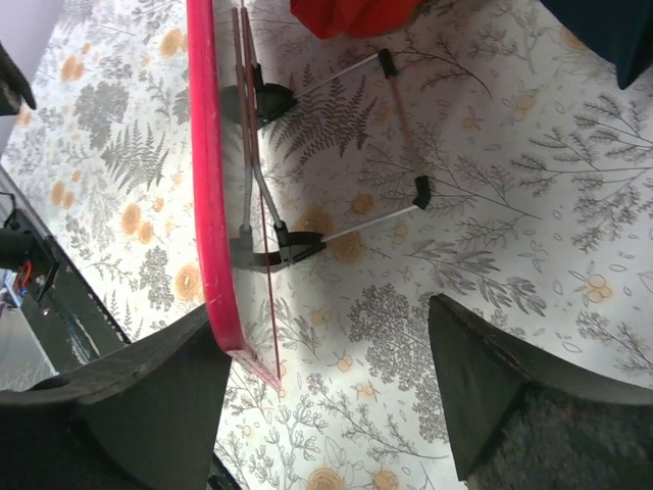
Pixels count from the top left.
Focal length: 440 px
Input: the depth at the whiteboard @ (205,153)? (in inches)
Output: 3.7in
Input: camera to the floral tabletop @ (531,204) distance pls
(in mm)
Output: 303mm
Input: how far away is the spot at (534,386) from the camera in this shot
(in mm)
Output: 72mm
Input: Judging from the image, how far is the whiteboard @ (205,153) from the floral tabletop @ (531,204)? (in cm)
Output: 26.8cm
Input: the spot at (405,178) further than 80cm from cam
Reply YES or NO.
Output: NO
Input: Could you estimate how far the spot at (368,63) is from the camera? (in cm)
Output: 39.9cm
